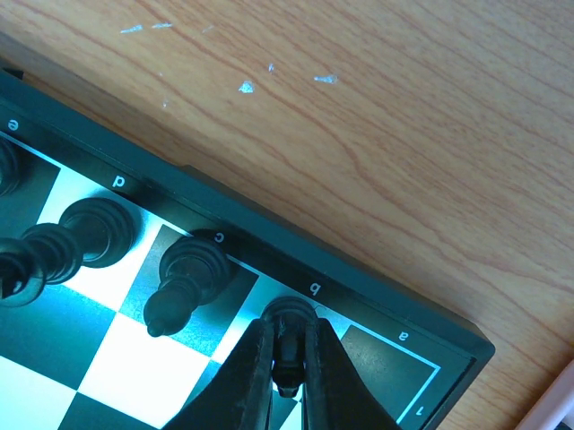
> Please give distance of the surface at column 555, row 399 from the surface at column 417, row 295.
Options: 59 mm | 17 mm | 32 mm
59 mm
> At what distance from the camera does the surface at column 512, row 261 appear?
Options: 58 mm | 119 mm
119 mm
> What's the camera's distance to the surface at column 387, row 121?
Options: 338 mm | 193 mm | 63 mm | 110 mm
110 mm
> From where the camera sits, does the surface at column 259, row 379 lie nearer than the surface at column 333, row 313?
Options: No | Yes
Yes
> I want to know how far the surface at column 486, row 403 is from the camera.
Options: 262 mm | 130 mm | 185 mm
130 mm
